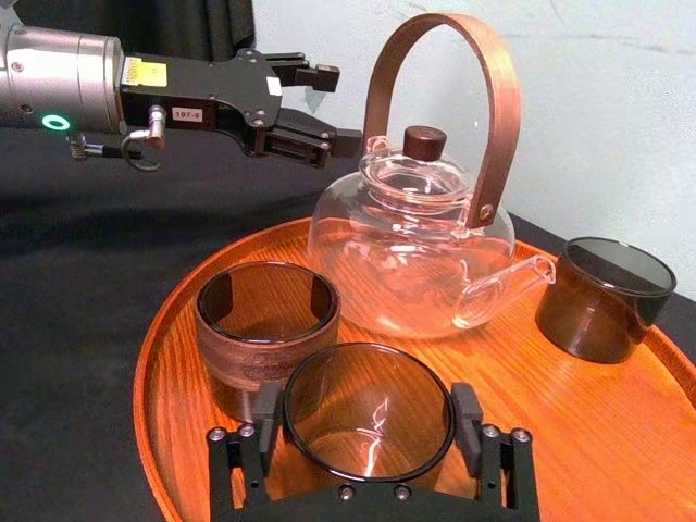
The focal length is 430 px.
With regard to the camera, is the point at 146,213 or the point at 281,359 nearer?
the point at 281,359

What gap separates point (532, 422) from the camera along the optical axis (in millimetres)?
237

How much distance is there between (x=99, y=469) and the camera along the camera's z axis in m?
0.20

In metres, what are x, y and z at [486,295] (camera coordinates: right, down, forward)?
(0.079, 0.016, 0.249)

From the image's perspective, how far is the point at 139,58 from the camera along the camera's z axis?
27.6 cm

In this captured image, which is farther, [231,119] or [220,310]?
[231,119]

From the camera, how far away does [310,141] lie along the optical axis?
0.27 meters

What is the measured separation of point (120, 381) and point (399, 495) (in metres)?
0.19

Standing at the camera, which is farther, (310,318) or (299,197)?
(299,197)

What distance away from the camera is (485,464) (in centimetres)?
14.4

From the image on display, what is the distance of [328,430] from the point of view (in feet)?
0.66

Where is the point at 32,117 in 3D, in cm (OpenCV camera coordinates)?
(-18.6, -8.8, 24.8)

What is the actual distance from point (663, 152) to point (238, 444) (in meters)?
0.41

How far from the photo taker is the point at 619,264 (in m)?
0.29

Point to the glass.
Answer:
[369, 427]

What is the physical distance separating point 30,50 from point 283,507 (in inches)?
10.73

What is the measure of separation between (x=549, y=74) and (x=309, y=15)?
452mm

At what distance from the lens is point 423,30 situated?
256 mm
